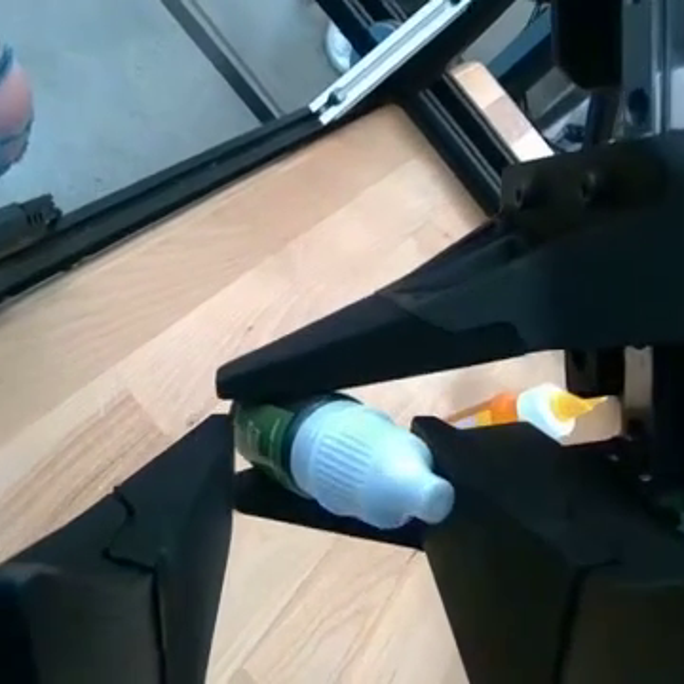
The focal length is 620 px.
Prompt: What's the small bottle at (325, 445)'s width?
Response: 1.6 centimeters or so.

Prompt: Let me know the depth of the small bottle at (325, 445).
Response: Estimated at 9.4 centimeters.

